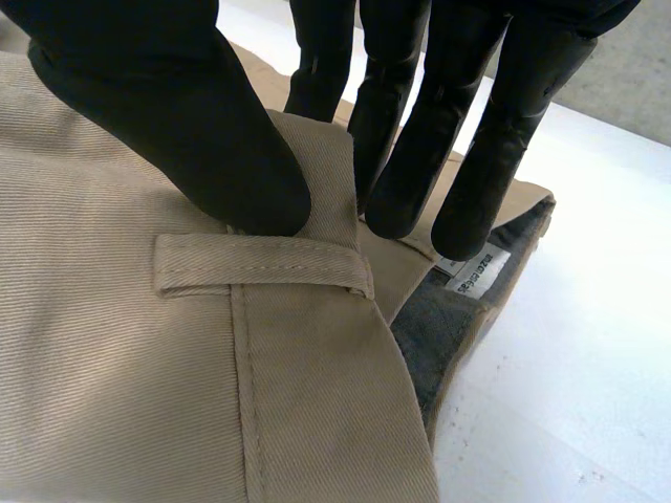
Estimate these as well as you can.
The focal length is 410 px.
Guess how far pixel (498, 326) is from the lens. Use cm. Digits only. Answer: 19.1
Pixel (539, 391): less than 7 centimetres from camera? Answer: no
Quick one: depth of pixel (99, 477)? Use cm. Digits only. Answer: 7.4
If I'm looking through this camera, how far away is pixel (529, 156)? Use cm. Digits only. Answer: 37.6
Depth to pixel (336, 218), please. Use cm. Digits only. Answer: 10.6
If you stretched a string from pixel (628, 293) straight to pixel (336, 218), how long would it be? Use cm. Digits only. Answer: 21.6
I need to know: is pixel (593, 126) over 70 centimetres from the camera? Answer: no
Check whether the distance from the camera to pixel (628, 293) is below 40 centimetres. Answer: yes
